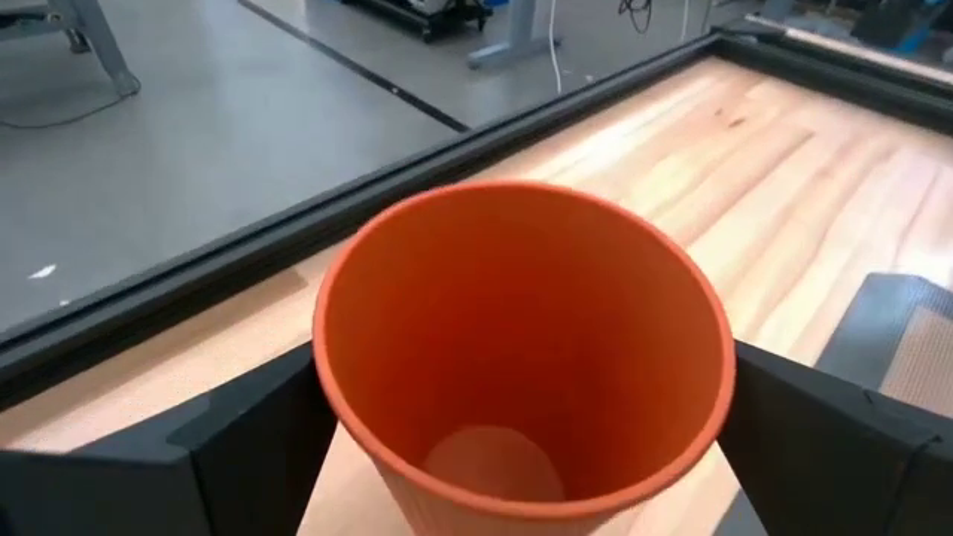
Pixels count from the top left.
Quick check: fingertips to the orange cup near column 524, row 347, along the approach axis, how far, in cm? No need to be exact.
roughly 4 centimetres
